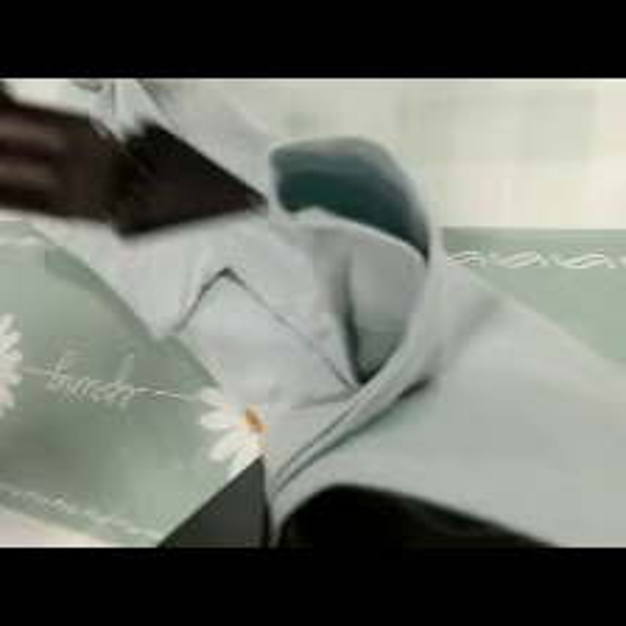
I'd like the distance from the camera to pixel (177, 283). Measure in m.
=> 0.498 m
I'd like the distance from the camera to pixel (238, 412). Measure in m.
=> 0.480 m
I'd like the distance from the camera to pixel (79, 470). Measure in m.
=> 0.557 m
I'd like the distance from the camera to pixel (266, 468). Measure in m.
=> 0.182 m
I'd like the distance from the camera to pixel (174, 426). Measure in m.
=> 0.509 m
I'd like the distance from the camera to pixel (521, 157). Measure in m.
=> 0.393 m
